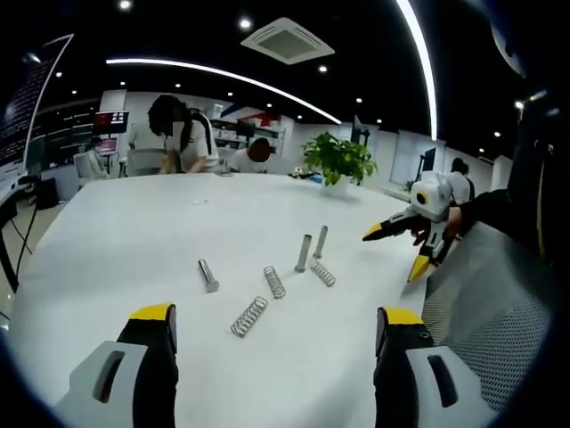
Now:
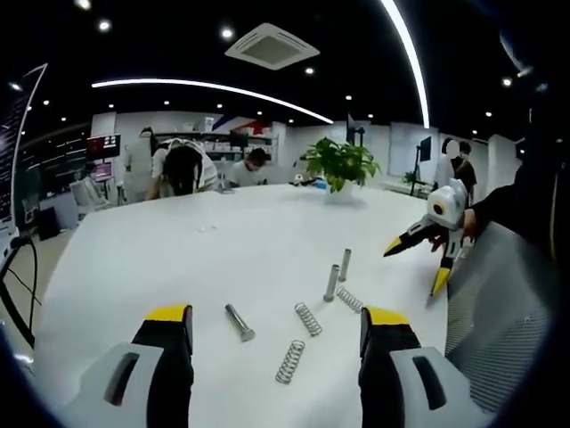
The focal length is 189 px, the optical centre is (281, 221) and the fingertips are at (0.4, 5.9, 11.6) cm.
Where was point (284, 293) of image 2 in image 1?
[257, 259]
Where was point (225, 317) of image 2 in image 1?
[196, 270]
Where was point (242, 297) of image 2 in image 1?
[216, 258]
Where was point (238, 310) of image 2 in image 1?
[209, 265]
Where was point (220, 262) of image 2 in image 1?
[204, 229]
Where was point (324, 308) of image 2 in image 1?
[293, 277]
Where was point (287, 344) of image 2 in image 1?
[249, 300]
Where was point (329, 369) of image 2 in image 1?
[286, 331]
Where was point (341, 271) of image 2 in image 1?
[317, 248]
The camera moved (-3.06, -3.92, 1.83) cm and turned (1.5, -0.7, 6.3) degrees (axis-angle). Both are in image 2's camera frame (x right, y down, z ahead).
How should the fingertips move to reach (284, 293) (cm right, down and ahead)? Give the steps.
Same point in image 1: (257, 259)
Lens distortion: too large to triangulate
Depth by eye ≈ 27.3 cm
Right of the camera ≈ 0.4 cm
Down from the camera ≈ 11.0 cm
Offset = (right, down, depth) - fingertips = (0.4, 11.0, 27.3) - (0.4, 5.9, 11.6) = (0.0, 5.1, 15.7) cm
Between the fingers? no
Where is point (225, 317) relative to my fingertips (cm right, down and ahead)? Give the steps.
Same point in image 1: (196, 270)
Lens distortion: too large to triangulate
Depth by eye ≈ 21.5 cm
Right of the camera ≈ -7.3 cm
Down from the camera ≈ 12.5 cm
Offset = (right, down, depth) - fingertips = (-7.3, 12.5, 21.5) - (0.4, 5.9, 11.6) = (-7.7, 6.6, 9.9) cm
Between the fingers? no
